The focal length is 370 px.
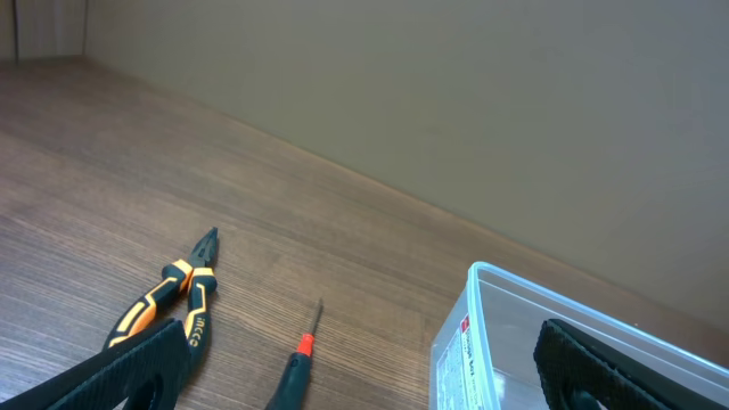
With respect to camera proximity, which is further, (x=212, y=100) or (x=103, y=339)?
(x=212, y=100)

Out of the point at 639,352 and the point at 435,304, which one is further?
the point at 435,304

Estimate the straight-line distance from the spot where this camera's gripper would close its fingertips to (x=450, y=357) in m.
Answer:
0.209

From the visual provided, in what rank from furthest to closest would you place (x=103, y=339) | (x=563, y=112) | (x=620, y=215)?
(x=620, y=215)
(x=563, y=112)
(x=103, y=339)

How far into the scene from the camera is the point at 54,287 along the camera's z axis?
257 mm

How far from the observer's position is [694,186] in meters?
0.566

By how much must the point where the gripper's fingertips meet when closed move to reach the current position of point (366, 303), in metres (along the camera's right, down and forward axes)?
(0.001, 0.063, 0.272)

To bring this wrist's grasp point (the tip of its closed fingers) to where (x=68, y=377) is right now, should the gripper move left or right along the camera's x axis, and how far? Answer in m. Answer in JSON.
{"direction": "left", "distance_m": 0.050}

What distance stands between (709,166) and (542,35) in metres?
0.326

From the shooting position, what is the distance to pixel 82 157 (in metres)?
0.388

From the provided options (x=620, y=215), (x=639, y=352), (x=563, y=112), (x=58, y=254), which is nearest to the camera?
(x=58, y=254)

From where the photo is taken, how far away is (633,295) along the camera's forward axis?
25.48 inches

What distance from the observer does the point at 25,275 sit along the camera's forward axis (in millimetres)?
257

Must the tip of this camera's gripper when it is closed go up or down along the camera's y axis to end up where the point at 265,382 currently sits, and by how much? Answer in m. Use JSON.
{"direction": "down", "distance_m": 0.090}

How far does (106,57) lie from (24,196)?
1.366 feet

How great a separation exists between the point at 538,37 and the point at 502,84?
0.076 meters

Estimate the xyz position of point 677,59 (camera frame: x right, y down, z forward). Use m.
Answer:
(0.424, -0.199, 0.499)

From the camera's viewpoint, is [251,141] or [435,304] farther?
[251,141]

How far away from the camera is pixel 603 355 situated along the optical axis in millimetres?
72

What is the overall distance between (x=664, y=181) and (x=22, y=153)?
0.831 metres

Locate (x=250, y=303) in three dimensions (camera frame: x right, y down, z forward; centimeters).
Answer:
(-9.8, 8.2, 31.1)

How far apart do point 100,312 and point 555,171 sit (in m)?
0.605

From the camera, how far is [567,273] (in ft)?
2.025

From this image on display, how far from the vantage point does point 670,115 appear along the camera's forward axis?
1.736 ft

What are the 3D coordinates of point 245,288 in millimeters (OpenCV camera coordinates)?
(-106, 73, 324)

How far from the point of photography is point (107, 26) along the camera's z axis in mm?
598

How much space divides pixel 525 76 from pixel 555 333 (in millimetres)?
534
